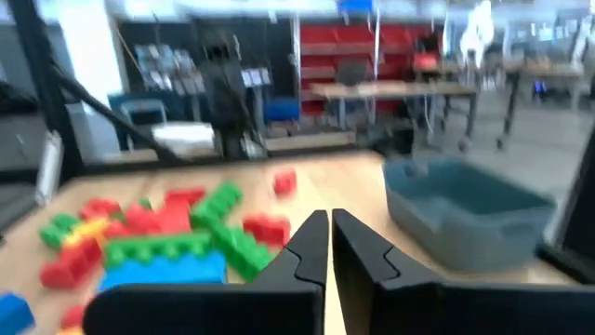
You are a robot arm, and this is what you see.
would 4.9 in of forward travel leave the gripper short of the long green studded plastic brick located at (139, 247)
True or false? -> true
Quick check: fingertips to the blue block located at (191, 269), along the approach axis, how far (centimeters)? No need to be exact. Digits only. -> 18
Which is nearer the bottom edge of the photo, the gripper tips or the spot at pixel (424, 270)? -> the spot at pixel (424, 270)
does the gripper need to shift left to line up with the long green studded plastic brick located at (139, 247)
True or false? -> true
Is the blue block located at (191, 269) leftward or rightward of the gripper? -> left
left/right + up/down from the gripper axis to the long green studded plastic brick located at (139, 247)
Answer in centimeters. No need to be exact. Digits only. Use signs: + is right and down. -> -21, 17
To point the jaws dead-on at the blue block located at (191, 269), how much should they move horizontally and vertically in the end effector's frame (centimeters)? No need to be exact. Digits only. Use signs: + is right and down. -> -13, 17
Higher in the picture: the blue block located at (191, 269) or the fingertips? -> the fingertips
